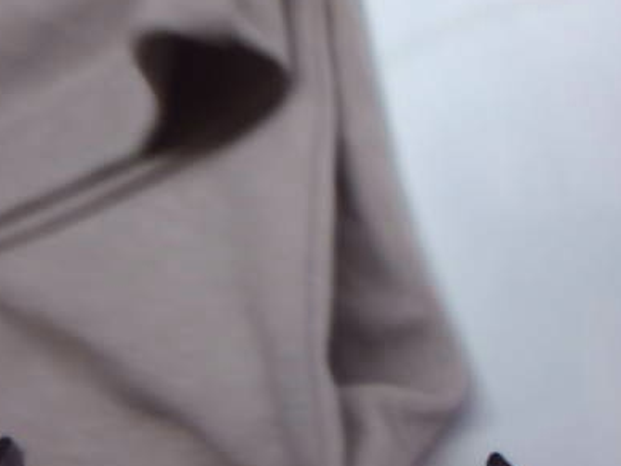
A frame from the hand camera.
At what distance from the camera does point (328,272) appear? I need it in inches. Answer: 5.2 inches
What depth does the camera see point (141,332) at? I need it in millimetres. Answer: 149 millimetres
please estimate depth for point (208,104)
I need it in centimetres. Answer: 14.8 centimetres
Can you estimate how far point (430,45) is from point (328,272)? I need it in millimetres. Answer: 47 millimetres
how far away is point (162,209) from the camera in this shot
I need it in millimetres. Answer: 153 millimetres
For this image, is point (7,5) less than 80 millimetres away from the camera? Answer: no
